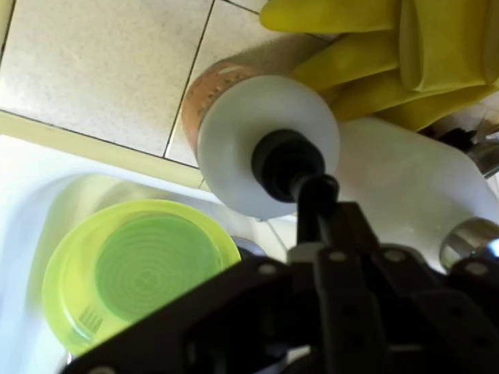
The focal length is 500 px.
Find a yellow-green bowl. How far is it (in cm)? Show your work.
Pixel: (146, 250)
Opposite edges: (44, 310), (204, 214)
Size in the image = √((204 − 44)² + (310 − 214)²) = 187 px
Actual size ≈ 17.0 cm
Depth = focal length × actual size ÷ size in the image = 500 × 17.0 ÷ 187 = 45.5 cm
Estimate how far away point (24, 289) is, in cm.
45.5
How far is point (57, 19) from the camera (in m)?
0.291
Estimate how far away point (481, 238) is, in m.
0.203
